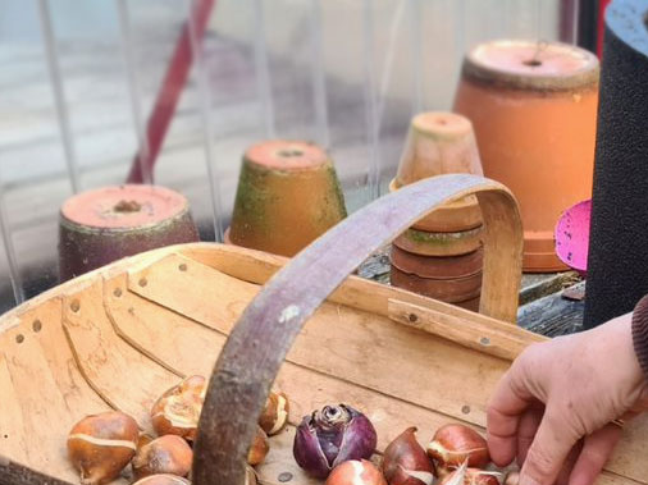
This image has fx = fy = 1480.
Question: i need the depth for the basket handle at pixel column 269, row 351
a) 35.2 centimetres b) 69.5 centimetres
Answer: b

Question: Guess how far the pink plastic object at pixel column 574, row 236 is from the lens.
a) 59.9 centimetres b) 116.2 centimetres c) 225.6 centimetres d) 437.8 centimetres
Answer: b

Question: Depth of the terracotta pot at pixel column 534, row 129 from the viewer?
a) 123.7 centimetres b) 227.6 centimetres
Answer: a

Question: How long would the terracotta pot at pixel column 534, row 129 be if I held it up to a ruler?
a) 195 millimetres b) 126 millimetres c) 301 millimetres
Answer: a

